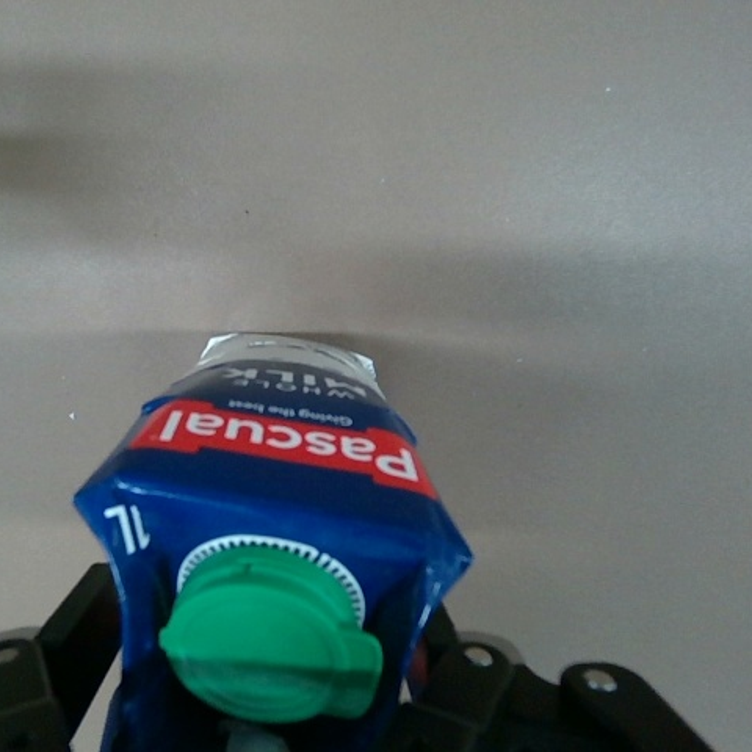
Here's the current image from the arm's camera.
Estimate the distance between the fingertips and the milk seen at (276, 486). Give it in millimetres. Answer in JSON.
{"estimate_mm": 74}
